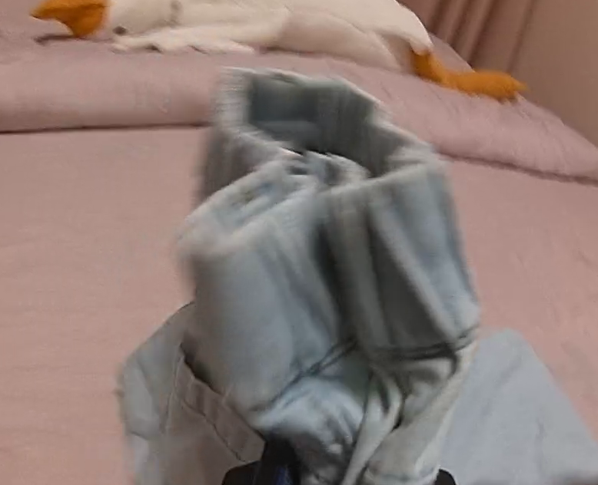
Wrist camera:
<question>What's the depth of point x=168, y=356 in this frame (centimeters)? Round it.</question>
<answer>22 cm</answer>
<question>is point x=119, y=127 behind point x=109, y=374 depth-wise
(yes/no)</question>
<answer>yes</answer>
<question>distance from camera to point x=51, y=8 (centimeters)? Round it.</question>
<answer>52 cm</answer>
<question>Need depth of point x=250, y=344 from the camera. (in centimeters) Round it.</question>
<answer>9 cm</answer>
